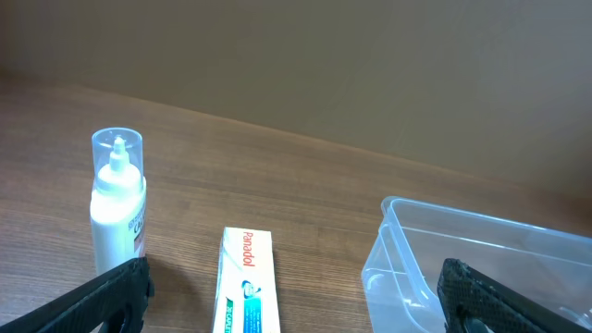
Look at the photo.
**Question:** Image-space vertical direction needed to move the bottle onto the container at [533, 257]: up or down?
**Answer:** down

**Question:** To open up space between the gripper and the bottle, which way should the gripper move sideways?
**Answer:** right

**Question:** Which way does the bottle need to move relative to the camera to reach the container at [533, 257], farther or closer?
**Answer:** farther

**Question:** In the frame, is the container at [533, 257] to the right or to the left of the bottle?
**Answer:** right

